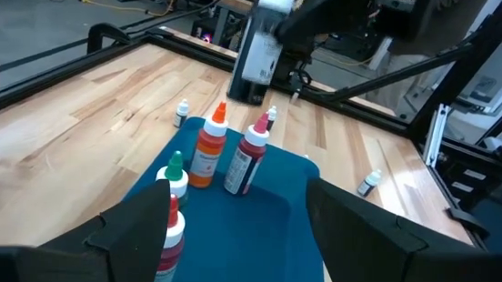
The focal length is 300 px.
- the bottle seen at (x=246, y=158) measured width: 3.4 centimeters
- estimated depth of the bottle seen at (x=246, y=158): 36.6 centimeters
